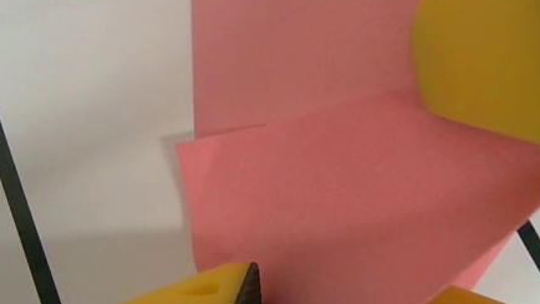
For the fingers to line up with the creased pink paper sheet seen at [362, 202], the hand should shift 1 cm right.
